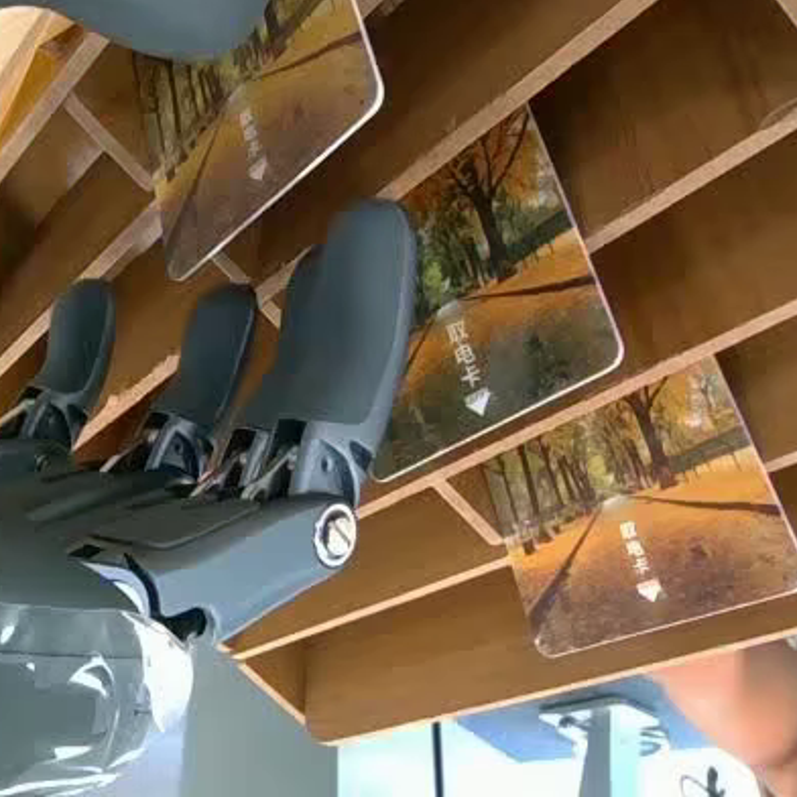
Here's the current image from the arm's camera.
Prompt: Find the true width of the card @ <653, 543>. (in centimetres)
Response: 5.2 cm

Prompt: What depth does the camera see the card @ <653, 543> at in centimetres?
Response: 16.5 cm

